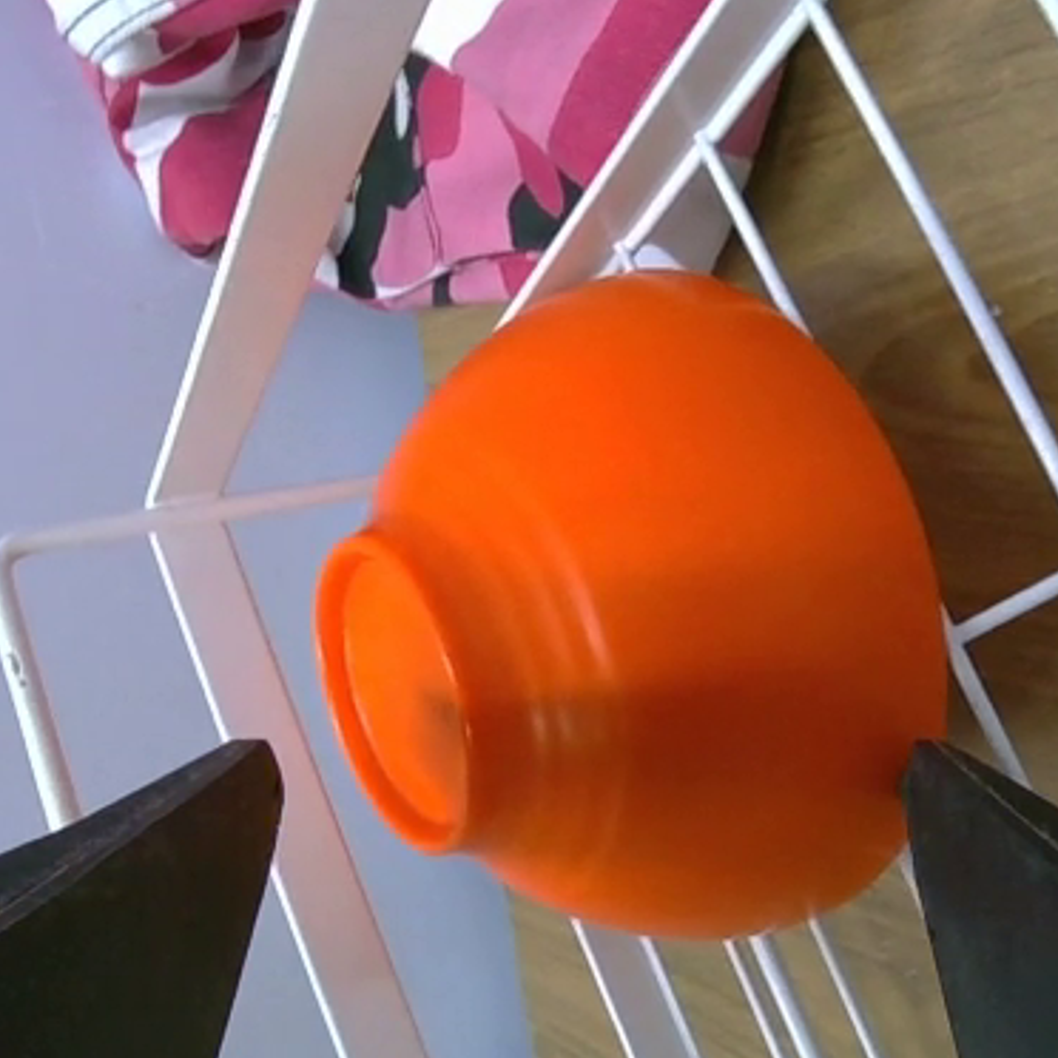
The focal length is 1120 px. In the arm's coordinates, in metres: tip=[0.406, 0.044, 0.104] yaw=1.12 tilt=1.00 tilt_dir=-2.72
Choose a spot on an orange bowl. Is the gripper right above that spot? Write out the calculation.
Orange bowl: pixel (632, 632)
Where the gripper would land: (588, 765)
Gap right in the image: about 0.010 m
Gap up in the image: about 0.020 m
Image right, in the arm's axes = (cos(yaw), sin(yaw)) = (cos(1.12), sin(1.12)) = (0.436, 0.900)
Image up, in the arm's axes = (-sin(yaw), cos(yaw)) = (-0.900, 0.436)
Move = gap right * image right + gap up * image up = 0.010 * (0.436, 0.900) + 0.020 * (-0.900, 0.436) = (-0.014, 0.018) m
Target = tip + move = (0.406, 0.044) + (-0.014, 0.018) = (0.392, 0.062) m
Distance to move = sqrt((-0.014)^2 + 0.018^2) = 0.023 m
Lined up (within 0.02 m)? 0.023 >= 0.02, so no
